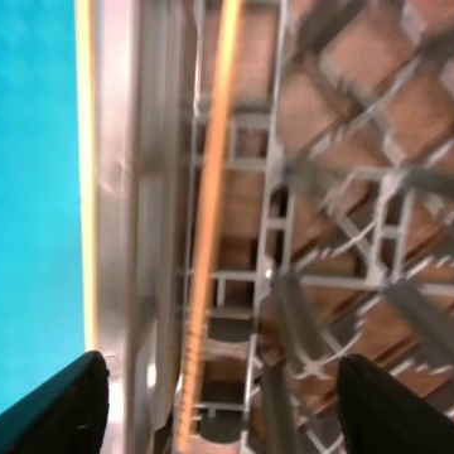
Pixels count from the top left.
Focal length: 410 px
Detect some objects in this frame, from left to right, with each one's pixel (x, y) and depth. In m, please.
- silver metal bar: [117, 23], 0.092 m
- wooden stick: [207, 227], 0.188 m
- silver metal bar: [279, 416], 0.177 m

